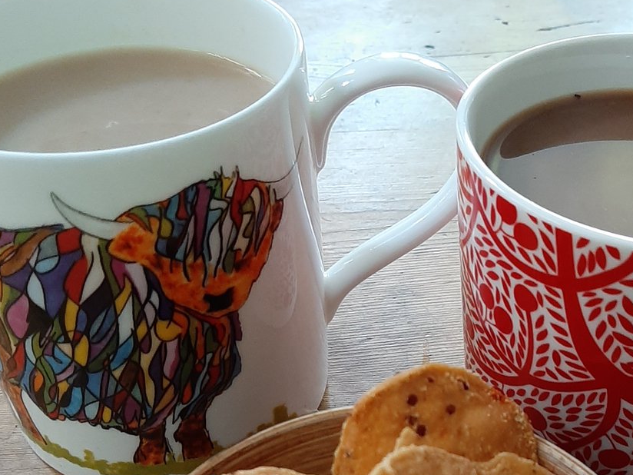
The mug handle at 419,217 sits 12.5 inches from the camera.
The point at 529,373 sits 11.2 inches from the camera.
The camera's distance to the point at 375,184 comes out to 16.0 inches.
